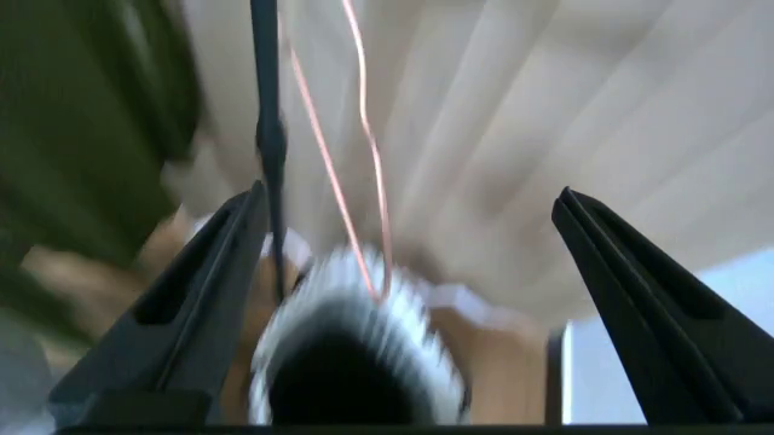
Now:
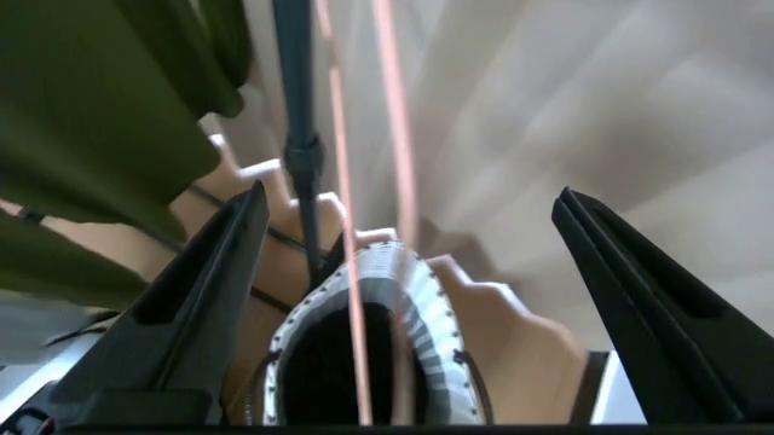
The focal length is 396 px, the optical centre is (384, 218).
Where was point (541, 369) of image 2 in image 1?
[509, 365]
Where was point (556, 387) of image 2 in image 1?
[527, 379]
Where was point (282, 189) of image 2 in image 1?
hidden
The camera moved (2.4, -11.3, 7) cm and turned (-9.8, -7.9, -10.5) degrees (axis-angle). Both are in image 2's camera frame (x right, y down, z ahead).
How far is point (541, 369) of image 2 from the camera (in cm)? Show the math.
In image 1: (509, 365)
Lens distortion: small
Without the rotation = (509, 365) rotated by (9.8, 7.9, 10.5) degrees = (540, 322)
Parallax in y = 322 - 369 = -47 px
Pixels from centre = 322 - 218 = 104 px
Depth = (focal length * move down - pixels from centre * move ahead) / parallax = (396 * (-11.3) - 104 * 7) / (-47) = (-4474.8 - 728) / (-47) = -5202.8 / (-47) = 110.7 cm
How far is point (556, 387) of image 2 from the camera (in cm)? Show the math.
In image 1: (527, 379)
Lens distortion: small
Without the rotation = (527, 379) rotated by (9.8, 7.9, 10.5) degrees = (555, 339)
Parallax in y = 339 - 387 = -48 px
Pixels from centre = 339 - 218 = 121 px
Depth = (focal length * move down - pixels from centre * move ahead) / parallax = (396 * (-11.3) - 121 * 7) / (-48) = (-4474.8 - 847) / (-48) = -5321.8 / (-48) = 110.9 cm
